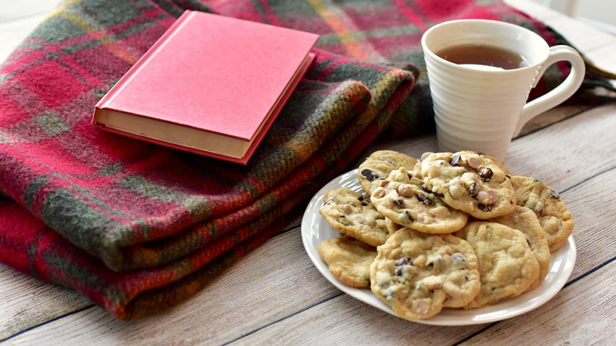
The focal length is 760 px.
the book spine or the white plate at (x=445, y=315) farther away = The book spine
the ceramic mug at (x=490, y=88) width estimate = 12.6 cm
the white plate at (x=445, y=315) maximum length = 18.4 cm
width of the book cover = 13.7 cm
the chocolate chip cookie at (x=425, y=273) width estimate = 7.6 cm
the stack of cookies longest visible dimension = 18.7 cm
